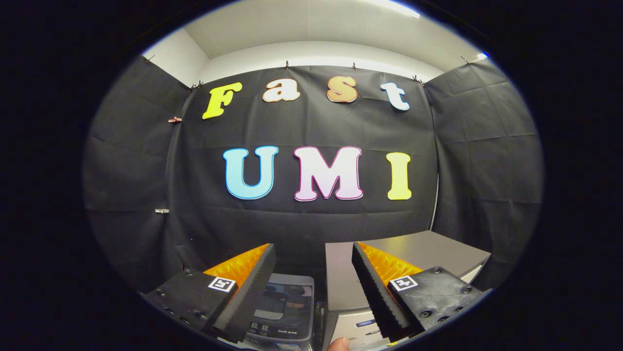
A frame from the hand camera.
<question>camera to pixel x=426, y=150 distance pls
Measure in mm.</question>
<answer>about 839 mm</answer>
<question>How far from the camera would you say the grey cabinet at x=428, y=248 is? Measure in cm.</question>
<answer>about 30.2 cm</answer>
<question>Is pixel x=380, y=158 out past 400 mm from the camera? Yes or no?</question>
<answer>yes</answer>
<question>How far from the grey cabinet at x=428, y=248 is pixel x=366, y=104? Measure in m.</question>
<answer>about 0.947 m</answer>
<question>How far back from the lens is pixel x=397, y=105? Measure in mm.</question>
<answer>about 856 mm</answer>
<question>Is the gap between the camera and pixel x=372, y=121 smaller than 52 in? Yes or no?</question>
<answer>yes</answer>
